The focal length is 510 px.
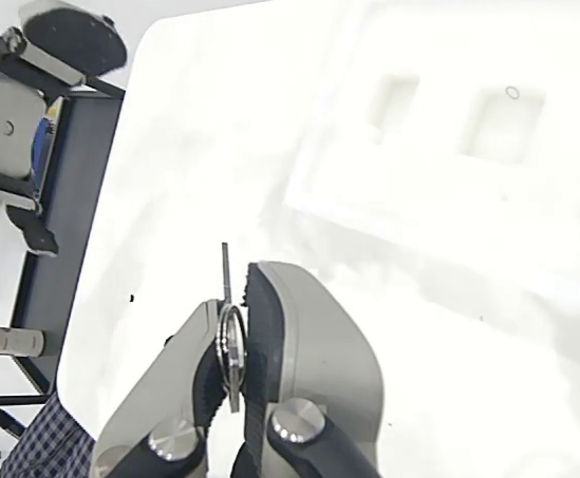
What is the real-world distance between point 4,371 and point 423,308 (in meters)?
2.459

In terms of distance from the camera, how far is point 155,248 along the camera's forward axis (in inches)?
26.01

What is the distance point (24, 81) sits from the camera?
0.988 ft

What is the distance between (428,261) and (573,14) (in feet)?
0.619

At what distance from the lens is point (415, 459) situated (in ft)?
1.253

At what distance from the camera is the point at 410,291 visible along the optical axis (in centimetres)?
41.5

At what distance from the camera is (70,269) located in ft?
3.952

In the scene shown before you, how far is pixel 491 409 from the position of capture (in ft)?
1.163

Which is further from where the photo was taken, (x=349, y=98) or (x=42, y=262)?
(x=42, y=262)

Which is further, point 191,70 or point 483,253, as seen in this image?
point 191,70

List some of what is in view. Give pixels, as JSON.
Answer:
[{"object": "key", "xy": [224, 266]}]

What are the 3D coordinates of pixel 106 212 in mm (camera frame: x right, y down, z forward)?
(-286, -40, 763)

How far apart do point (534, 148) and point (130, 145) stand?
1.859ft

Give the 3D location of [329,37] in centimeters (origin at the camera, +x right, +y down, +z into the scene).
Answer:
(3.4, -19.4, 51.4)

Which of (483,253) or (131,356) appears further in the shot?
(131,356)

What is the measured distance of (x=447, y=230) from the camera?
0.365m

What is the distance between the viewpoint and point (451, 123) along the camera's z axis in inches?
15.17

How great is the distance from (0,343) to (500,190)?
1.241m
